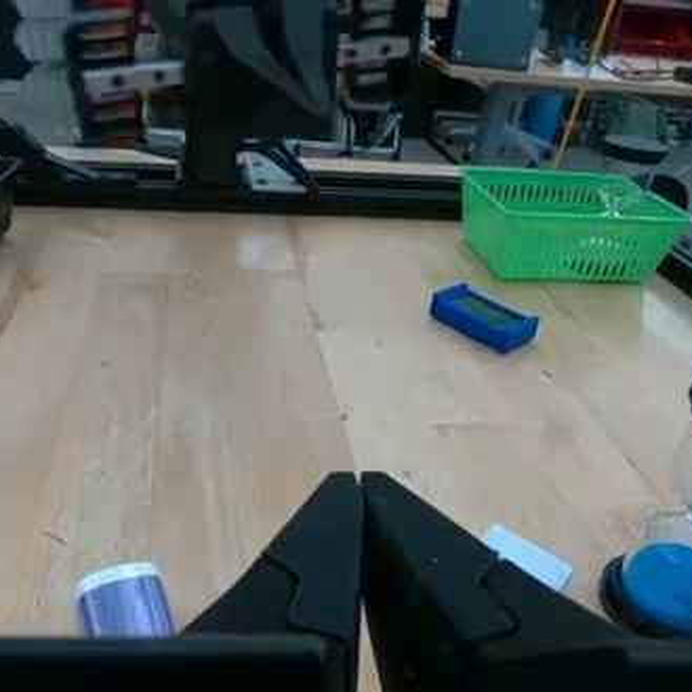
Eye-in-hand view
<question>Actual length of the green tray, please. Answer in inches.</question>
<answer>6.4 in</answer>
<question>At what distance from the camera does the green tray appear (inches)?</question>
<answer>19.4 in</answer>
